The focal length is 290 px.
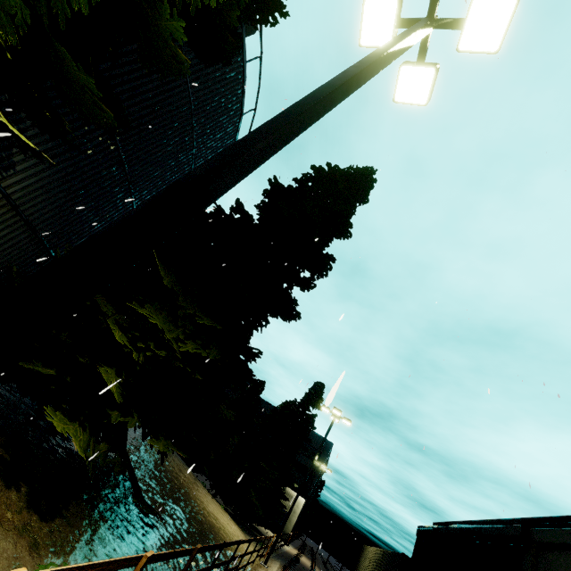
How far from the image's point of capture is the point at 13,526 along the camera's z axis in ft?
14.7

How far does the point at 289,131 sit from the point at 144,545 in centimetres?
942

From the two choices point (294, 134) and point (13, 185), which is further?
point (13, 185)

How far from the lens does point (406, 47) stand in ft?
13.6

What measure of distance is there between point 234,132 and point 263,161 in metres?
12.8

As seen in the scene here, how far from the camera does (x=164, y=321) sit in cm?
772

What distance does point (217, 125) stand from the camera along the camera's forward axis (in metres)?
11.7

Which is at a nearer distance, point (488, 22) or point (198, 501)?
point (488, 22)

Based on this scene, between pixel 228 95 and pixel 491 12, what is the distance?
9279mm

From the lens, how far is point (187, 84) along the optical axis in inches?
368

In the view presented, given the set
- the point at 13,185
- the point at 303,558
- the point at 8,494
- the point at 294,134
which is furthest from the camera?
the point at 303,558

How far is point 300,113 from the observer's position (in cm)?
244

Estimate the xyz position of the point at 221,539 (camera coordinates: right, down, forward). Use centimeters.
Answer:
(-298, 1184, 1332)

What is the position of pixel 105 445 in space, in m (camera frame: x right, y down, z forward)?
(-4.06, 3.62, 6.45)

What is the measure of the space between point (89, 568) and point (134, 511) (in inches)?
232

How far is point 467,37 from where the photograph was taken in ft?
15.7

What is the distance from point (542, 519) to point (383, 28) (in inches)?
380

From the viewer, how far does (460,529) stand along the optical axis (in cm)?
695

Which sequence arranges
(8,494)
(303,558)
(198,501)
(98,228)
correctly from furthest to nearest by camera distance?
(303,558)
(198,501)
(98,228)
(8,494)

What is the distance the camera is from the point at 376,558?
605 inches

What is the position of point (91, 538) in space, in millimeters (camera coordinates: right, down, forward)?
(-3829, 4990, 5633)

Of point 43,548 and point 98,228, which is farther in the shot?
point 98,228

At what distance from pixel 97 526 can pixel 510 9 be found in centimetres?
1205
